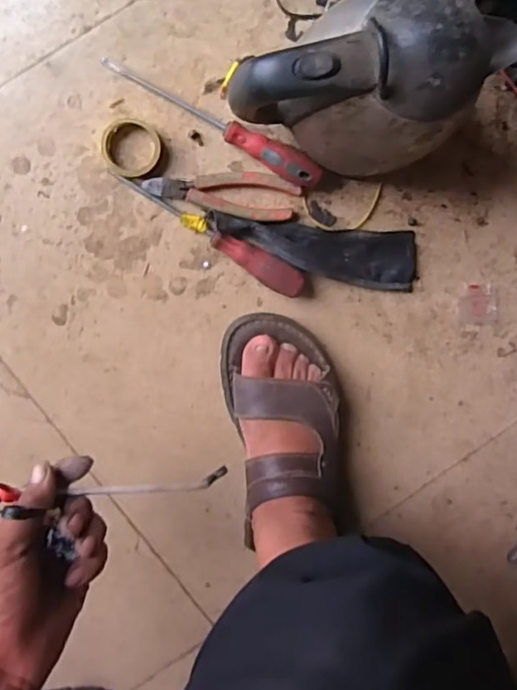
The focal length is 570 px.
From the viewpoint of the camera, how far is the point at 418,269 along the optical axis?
60.6cm

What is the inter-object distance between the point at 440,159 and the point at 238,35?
244 millimetres

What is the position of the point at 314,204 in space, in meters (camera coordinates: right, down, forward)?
(0.060, -0.148, 0.580)

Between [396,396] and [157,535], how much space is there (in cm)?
30.1

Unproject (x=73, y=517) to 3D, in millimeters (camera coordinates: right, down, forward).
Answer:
(-132, 121, 447)

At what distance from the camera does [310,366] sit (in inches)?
23.25

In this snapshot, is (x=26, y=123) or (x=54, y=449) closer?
(x=26, y=123)

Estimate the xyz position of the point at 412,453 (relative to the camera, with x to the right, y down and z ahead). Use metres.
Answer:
(0.178, 0.120, 0.663)

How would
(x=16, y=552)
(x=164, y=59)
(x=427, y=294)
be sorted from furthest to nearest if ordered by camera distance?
1. (x=427, y=294)
2. (x=164, y=59)
3. (x=16, y=552)

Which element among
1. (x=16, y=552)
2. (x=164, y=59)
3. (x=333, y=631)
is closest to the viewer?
(x=333, y=631)

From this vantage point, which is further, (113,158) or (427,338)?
(427,338)

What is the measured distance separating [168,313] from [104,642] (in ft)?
1.226

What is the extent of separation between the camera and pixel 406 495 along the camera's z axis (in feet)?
2.204

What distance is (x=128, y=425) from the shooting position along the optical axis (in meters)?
0.630

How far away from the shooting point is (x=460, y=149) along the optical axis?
0.574m

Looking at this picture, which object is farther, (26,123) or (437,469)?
(437,469)

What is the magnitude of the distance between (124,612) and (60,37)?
23.72 inches

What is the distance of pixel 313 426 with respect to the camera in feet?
1.912

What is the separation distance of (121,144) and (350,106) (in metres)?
0.260

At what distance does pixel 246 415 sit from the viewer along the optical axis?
0.576 metres

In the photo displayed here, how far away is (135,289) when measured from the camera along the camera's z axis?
1.948 ft

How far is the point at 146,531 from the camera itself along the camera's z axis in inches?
25.99

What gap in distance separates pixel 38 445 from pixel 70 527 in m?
0.206
